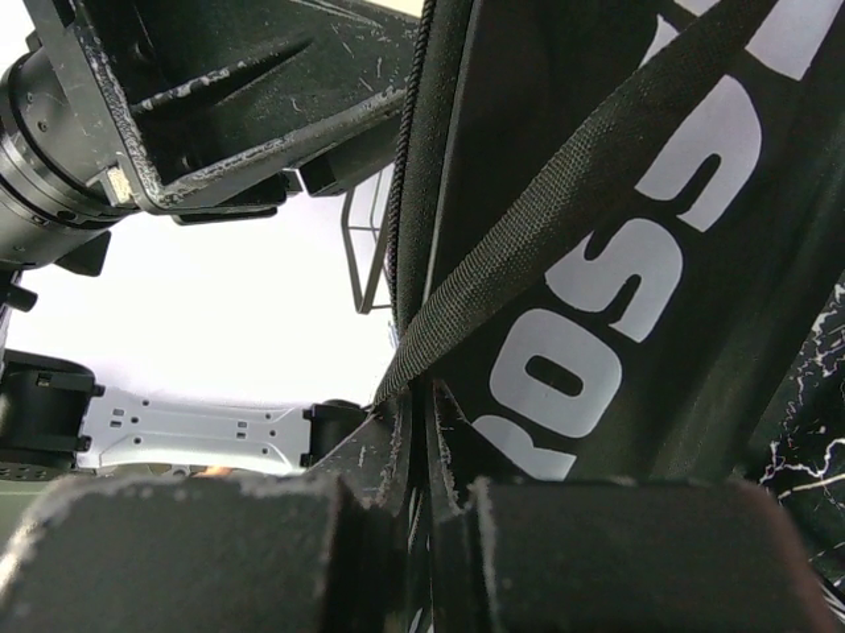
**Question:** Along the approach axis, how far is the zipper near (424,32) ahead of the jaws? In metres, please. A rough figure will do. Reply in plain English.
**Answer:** In the gripper's forward direction, the gap from the tips to the zipper near (424,32) measures 0.04 metres.

